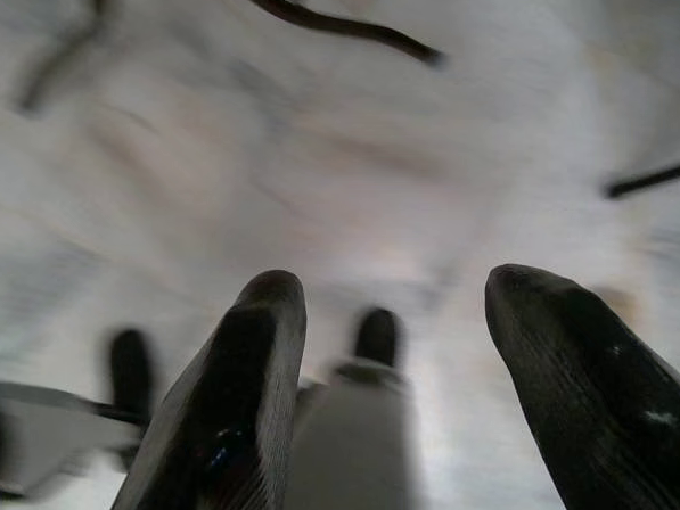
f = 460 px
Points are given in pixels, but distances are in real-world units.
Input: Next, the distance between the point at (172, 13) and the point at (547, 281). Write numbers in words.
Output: Thirty-three inches.
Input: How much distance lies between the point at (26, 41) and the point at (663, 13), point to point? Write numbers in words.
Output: Forty-two inches.
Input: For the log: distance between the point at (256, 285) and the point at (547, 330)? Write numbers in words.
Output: Two inches.
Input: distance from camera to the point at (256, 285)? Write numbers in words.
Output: Four inches.
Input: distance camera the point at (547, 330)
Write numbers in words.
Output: Three inches.
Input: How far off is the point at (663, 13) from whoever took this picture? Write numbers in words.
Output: Twenty-nine inches.
